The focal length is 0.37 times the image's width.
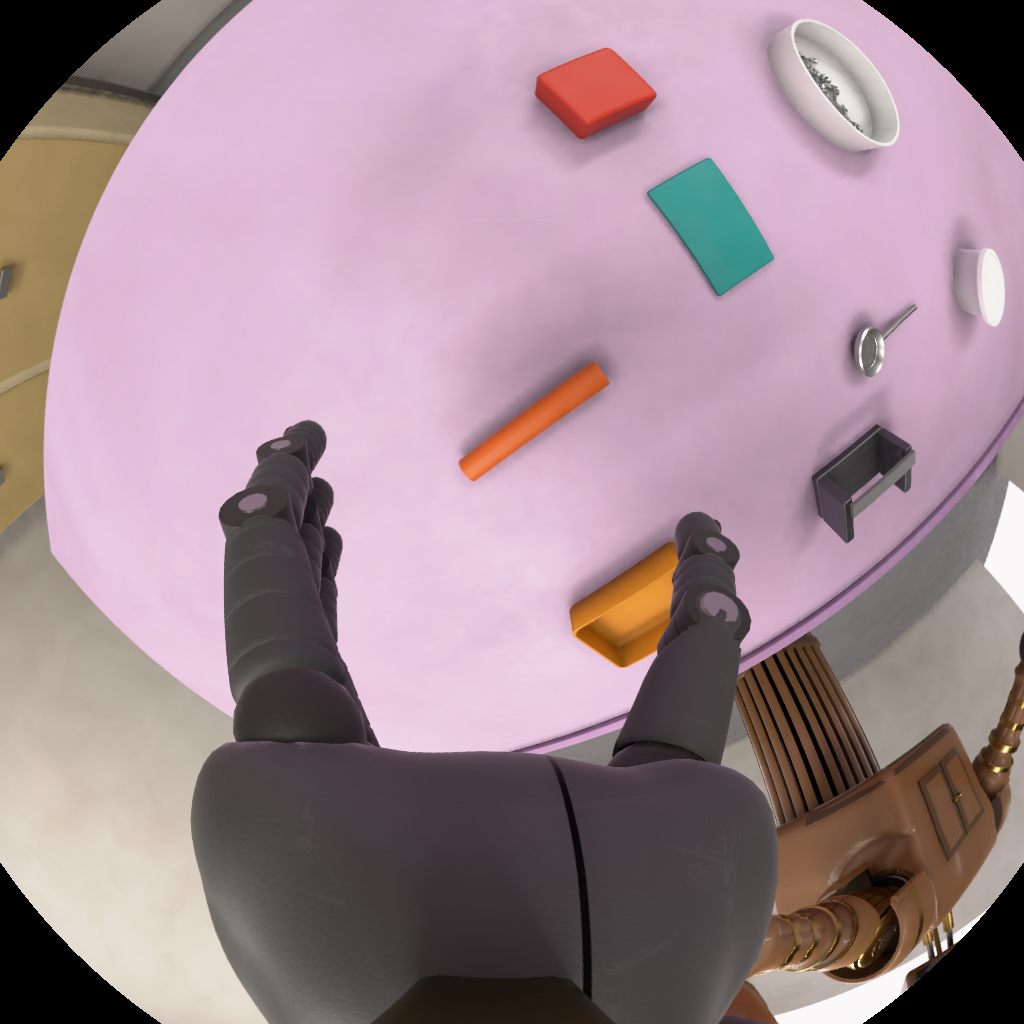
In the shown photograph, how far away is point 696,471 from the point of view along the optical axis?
287 millimetres

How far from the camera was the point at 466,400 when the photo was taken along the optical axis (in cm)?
25.7

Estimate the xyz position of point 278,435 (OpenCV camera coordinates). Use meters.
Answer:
(-0.195, -0.064, 0.266)

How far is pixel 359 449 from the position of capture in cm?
27.6

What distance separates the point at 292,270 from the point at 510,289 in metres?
0.160

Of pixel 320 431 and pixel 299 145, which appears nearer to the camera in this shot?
pixel 320 431

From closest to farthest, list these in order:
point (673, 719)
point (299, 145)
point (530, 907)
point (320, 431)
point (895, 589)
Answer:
point (530, 907)
point (673, 719)
point (320, 431)
point (299, 145)
point (895, 589)

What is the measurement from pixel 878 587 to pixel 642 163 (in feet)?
9.435

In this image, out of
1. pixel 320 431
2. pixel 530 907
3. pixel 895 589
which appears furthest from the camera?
pixel 895 589

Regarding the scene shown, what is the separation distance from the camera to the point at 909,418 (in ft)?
0.792

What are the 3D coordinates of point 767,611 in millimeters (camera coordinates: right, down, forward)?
(327, 127, 390)

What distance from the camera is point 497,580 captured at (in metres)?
0.349

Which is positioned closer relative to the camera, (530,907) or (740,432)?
(530,907)

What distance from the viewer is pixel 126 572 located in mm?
368

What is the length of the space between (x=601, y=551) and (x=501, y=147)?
332 millimetres

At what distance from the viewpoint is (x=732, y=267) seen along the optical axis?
19.2cm

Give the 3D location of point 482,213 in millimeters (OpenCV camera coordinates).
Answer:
(-19, -191, 186)

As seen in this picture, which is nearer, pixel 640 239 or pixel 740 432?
pixel 640 239

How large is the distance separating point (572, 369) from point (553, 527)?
133 millimetres

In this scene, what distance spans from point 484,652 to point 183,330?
456mm

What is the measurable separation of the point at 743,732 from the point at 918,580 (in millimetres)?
2071

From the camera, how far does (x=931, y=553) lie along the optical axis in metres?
1.486

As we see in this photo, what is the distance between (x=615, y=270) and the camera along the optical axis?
20.6 centimetres
